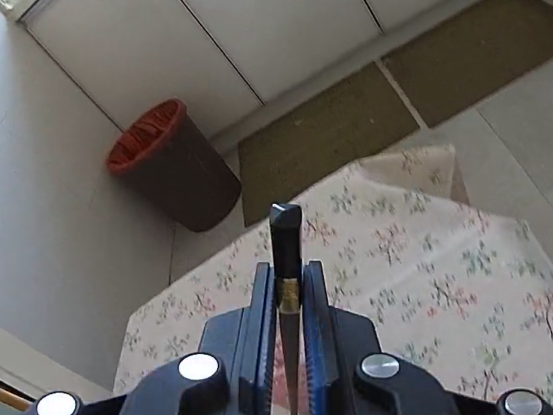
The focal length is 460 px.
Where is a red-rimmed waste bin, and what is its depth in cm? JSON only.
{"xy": [163, 155], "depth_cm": 106.4}
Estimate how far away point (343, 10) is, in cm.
119.5
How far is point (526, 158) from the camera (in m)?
0.813
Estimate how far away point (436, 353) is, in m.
0.412
